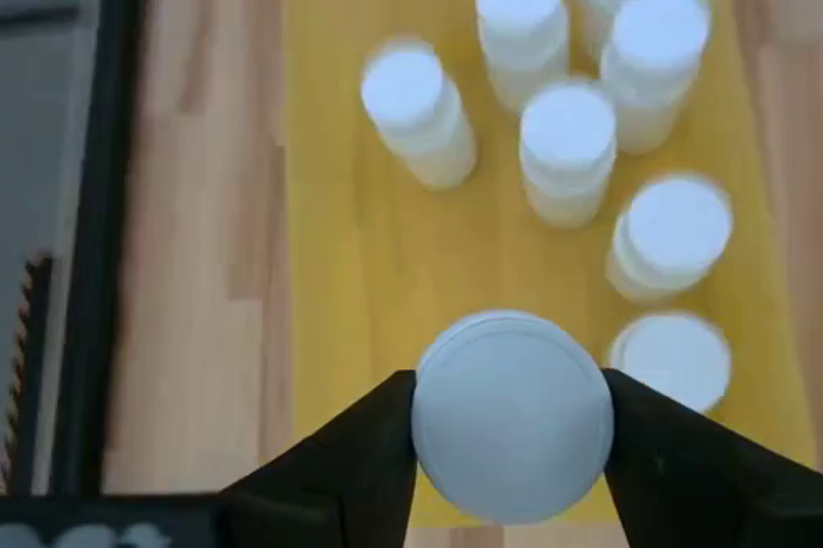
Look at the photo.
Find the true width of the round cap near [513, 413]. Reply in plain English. 35 mm wide.
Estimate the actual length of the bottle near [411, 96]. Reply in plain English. I'd say 75 mm.
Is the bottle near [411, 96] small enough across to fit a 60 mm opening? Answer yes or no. yes
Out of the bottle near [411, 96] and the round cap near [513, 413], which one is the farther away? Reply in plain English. The bottle lies farther out.
